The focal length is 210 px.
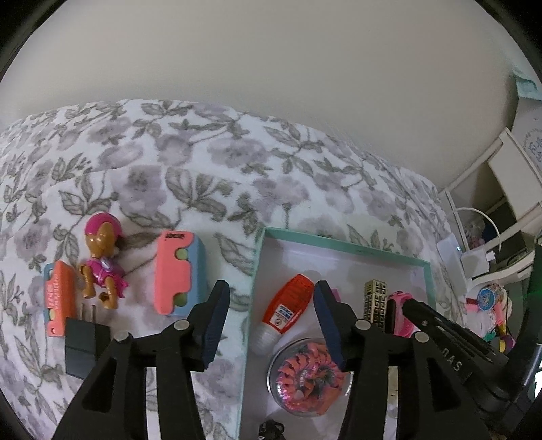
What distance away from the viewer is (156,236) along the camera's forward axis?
0.173m

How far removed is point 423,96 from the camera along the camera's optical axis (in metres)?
0.237

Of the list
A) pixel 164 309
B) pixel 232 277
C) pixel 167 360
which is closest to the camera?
pixel 167 360

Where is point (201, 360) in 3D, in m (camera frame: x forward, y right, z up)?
(0.061, -0.025, -0.046)

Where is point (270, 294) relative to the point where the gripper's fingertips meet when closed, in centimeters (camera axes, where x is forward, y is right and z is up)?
(4.6, 0.1, -1.9)

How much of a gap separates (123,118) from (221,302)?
31.9 cm

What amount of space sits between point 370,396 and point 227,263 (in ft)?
0.519

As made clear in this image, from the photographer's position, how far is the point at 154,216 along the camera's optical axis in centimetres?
18.1

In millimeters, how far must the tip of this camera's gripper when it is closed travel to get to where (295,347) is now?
59

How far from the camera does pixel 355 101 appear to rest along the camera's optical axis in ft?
0.917

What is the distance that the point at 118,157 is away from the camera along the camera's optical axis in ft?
0.644

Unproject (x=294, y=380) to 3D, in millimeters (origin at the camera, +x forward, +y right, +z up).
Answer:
(123, 18, -108)

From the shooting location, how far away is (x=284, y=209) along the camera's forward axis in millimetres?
219

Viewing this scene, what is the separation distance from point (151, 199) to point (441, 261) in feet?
1.443

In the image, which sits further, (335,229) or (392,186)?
(392,186)

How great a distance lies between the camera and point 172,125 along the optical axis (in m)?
0.240

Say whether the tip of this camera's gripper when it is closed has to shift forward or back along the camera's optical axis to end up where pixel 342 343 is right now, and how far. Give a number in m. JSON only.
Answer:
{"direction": "back", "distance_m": 0.064}

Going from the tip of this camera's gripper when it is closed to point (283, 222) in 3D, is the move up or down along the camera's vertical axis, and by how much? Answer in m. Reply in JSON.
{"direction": "up", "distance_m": 0.045}

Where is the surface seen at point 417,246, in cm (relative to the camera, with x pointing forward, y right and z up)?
(26.4, 22.8, -2.1)

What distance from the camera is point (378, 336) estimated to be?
0.065m

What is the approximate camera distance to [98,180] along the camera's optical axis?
167 mm

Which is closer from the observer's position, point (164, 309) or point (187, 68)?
point (164, 309)

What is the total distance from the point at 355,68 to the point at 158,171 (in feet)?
1.046

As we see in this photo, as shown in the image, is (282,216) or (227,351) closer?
(227,351)

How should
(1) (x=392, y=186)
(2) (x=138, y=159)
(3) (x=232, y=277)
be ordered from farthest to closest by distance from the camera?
(1) (x=392, y=186), (2) (x=138, y=159), (3) (x=232, y=277)

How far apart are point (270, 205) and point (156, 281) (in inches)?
5.21

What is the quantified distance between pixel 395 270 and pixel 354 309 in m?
0.086
